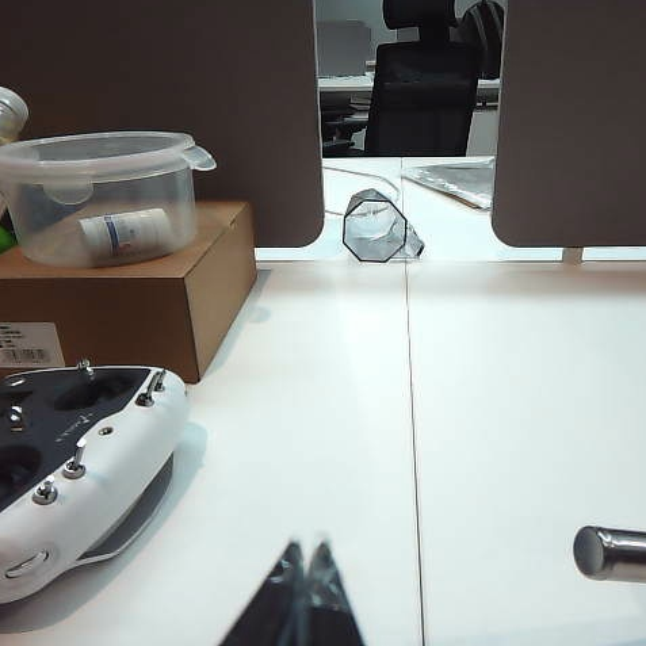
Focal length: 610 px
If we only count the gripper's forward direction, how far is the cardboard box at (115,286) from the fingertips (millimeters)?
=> Around 356 mm forward.
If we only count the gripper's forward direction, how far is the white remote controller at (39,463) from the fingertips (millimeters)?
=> Around 178 mm forward.
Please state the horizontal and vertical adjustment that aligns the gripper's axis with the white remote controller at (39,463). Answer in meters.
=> The sideways and vertical offset from the gripper's axis to the white remote controller at (39,463) is 0.163 m left and 0.140 m down.
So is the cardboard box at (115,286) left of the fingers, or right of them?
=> From what I can see, left.
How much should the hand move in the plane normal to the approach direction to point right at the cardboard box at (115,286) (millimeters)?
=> To center the cardboard box at (115,286) on the tool axis, the gripper moves 186 mm left and 123 mm down.
